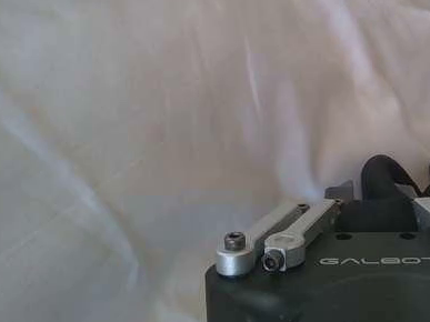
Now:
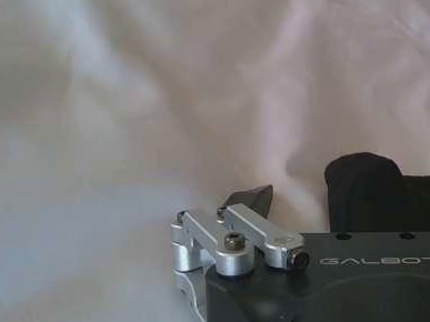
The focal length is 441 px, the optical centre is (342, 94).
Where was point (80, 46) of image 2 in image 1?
[360, 64]
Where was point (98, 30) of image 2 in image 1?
[366, 55]
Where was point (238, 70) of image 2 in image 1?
out of view
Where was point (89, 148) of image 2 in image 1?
[377, 132]
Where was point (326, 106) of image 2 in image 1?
out of view
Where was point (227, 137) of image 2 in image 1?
out of view
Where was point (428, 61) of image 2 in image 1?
out of view
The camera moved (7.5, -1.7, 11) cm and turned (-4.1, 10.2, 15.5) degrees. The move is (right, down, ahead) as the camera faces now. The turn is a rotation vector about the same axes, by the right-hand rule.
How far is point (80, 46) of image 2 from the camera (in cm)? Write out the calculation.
Match in image 1: (360, 64)
Lens distortion: small
With the camera's turn undone = (360, 64) rotated by (4.1, -10.2, -15.5) degrees = (269, 39)
Shift in x = 269 - 80 = 189 px
Pixels from centre = 269 - 342 = -73 px
Depth = (focal length * move right - pixels from centre * move ahead) / shift = (441 * 7.5 - (-73) * 11) / 189 = (3307.5 - (-803)) / 189 = 4110.5 / 189 = 21.7 cm
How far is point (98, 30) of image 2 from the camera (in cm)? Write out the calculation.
Match in image 1: (366, 55)
Lens distortion: small
With the camera's turn undone = (366, 55) rotated by (4.1, -10.2, -15.5) degrees = (272, 28)
Shift in x = 272 - 98 = 174 px
Pixels from centre = 272 - 342 = -70 px
Depth = (focal length * move right - pixels from centre * move ahead) / shift = (441 * 7.5 - (-70) * 11) / 174 = (3307.5 - (-770)) / 174 = 4077.5 / 174 = 23.4 cm
